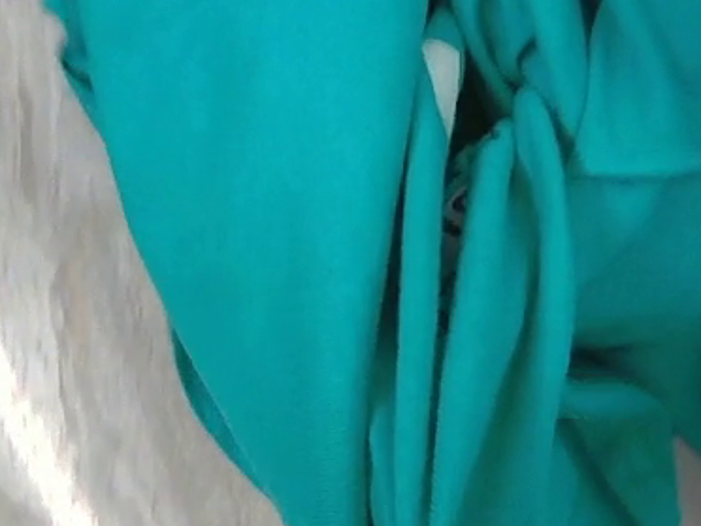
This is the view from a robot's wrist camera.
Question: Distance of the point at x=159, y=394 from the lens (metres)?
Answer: 0.25 metres

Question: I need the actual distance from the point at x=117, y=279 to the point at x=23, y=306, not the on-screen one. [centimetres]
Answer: 3 centimetres

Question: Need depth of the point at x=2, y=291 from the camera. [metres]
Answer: 0.26 metres

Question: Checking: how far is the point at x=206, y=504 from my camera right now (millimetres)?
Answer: 240 millimetres

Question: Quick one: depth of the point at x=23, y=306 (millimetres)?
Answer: 260 millimetres

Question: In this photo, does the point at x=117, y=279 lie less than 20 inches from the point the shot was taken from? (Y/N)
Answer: Y

